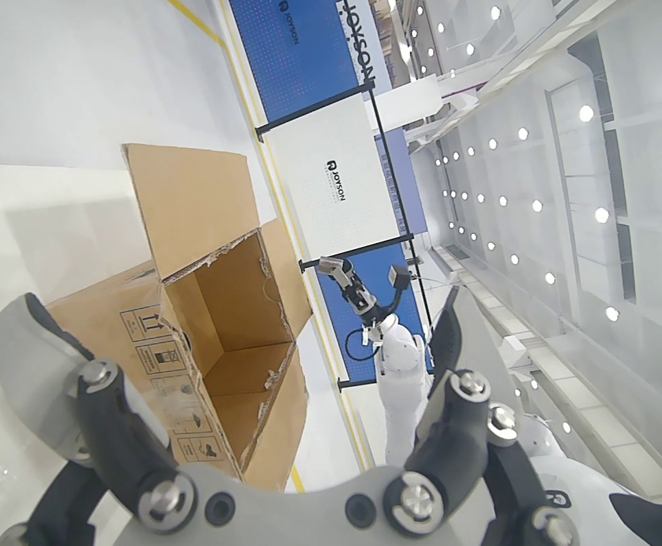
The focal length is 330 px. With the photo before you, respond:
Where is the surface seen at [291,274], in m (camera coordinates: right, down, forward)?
(-0.081, 0.002, 0.670)

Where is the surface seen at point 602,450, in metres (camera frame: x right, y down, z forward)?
(3.701, 2.415, 4.563)

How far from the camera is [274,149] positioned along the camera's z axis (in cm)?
322.2

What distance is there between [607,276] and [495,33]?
12.887 feet

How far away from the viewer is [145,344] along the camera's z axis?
11.68 inches

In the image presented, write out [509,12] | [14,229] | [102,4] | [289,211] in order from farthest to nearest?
[509,12]
[289,211]
[102,4]
[14,229]

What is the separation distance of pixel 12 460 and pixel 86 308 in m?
0.151

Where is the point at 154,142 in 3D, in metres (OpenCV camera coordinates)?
(-0.878, -0.656, 1.541)

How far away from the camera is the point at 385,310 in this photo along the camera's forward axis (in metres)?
0.738

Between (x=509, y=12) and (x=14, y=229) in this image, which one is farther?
(x=509, y=12)

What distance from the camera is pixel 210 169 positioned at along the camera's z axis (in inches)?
15.11

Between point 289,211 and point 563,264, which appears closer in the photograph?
point 289,211

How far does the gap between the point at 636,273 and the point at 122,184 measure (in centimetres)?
575.5

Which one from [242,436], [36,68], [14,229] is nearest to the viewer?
[14,229]

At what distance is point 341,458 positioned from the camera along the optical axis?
3.263 metres

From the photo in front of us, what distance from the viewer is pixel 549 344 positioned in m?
6.004

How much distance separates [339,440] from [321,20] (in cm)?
400.8

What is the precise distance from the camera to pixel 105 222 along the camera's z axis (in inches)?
16.52

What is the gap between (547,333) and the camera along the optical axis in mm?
6035

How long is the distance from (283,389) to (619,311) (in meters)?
5.898

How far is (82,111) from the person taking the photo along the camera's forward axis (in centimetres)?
113.9

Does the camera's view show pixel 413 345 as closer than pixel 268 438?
No

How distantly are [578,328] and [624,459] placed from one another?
6.451 ft
